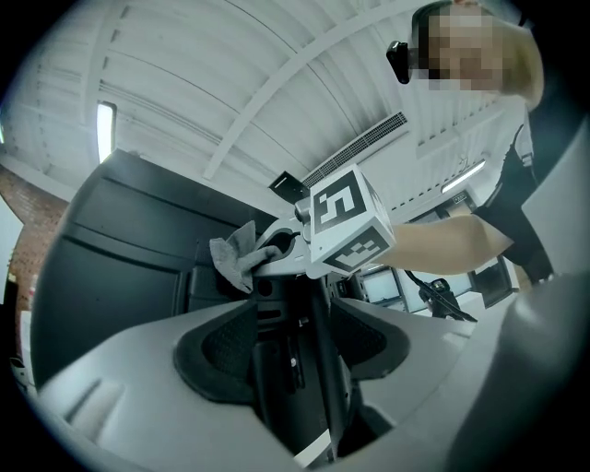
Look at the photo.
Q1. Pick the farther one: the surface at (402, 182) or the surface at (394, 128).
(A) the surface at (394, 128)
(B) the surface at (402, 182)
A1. B

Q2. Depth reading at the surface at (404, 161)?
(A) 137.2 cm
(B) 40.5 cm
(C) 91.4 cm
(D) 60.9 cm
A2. A

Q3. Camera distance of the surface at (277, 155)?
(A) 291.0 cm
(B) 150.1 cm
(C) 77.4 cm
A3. B

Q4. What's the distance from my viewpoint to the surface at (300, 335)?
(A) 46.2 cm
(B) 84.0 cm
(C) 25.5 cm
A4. C

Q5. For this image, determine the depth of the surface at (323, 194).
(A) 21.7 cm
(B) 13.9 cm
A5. B

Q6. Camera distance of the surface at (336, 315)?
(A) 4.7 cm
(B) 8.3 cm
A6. B

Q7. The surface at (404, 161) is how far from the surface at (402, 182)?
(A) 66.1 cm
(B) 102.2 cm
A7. B

